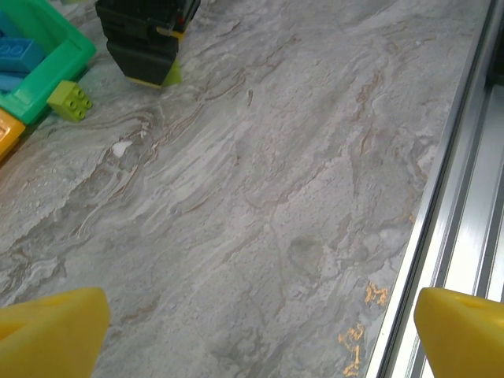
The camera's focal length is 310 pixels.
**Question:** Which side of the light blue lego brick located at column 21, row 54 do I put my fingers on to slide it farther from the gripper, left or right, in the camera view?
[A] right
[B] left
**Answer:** [A] right

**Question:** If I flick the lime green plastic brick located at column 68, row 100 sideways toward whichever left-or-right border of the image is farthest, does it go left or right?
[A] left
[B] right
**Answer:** [B] right

